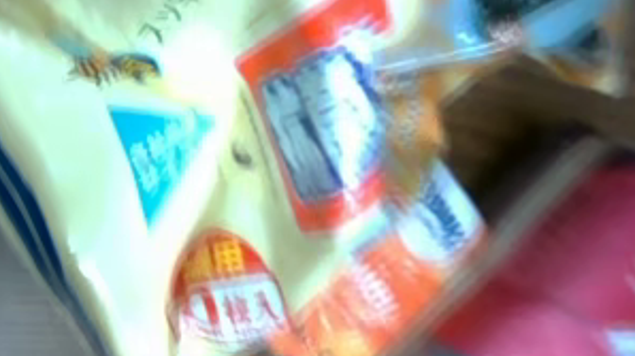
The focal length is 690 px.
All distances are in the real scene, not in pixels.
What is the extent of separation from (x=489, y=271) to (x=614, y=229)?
0.126 feet

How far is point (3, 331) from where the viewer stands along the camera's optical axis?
0.633 ft

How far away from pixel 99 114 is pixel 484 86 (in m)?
0.146

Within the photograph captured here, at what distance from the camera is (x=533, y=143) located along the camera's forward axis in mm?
267

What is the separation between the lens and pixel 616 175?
23.8cm

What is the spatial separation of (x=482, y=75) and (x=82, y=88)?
0.148 metres

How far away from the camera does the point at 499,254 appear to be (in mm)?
234

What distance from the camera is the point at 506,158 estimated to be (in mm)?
262

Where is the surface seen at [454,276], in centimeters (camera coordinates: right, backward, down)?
(4.2, -22.8, 3.1)

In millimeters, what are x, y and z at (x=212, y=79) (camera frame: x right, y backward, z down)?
(-22, -145, -20)

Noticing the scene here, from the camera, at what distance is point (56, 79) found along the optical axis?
134mm

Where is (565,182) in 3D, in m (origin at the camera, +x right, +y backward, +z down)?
(0.078, -0.241, 0.002)

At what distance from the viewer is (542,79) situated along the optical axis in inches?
10.12

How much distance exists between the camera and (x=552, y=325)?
0.744ft

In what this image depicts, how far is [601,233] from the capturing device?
231 mm

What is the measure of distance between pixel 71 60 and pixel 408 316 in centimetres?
13.6
